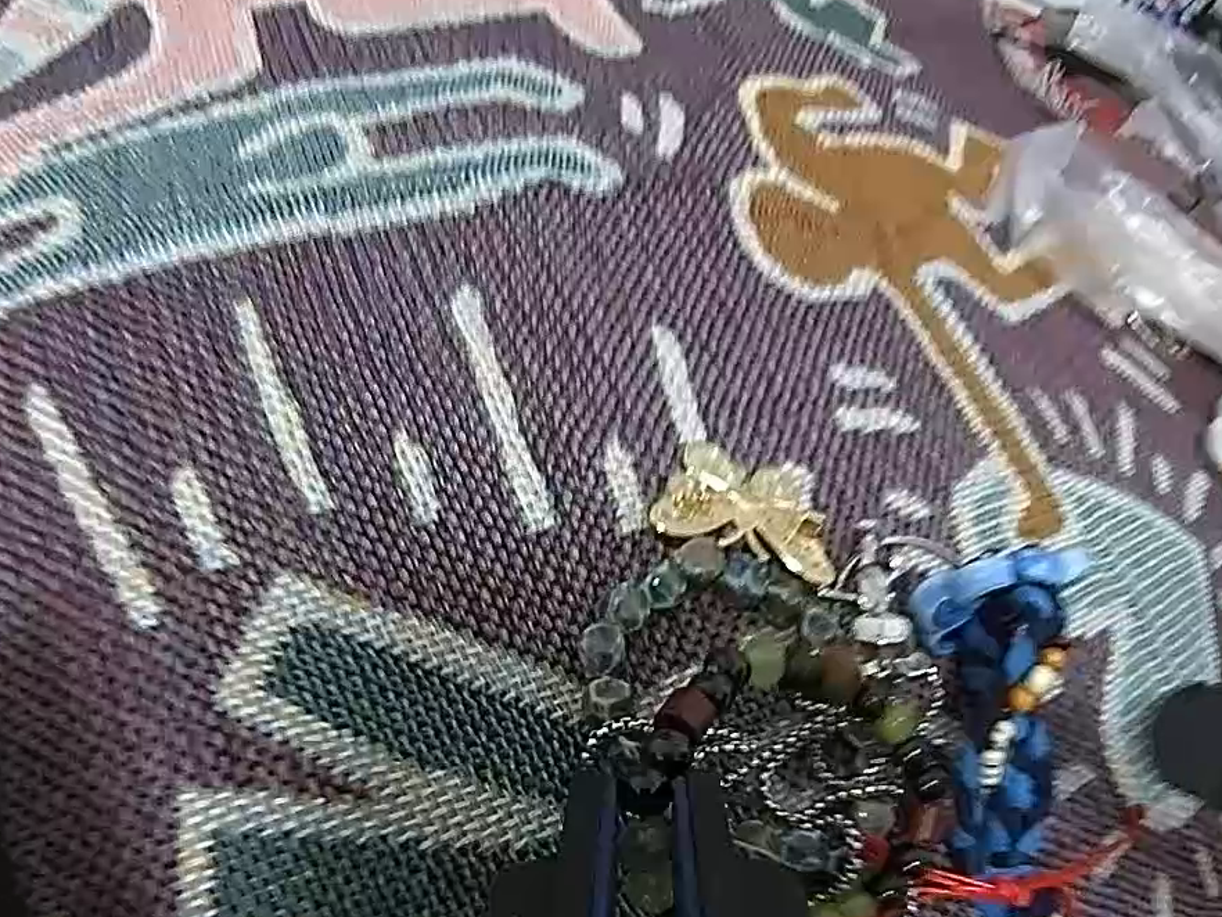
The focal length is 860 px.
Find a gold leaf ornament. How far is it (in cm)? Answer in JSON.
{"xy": [765, 507], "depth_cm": 17.8}
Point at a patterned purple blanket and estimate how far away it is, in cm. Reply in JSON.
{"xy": [233, 276], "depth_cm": 16.4}
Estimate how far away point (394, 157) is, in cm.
19.2
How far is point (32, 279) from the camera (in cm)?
14.6
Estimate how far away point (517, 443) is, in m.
0.170
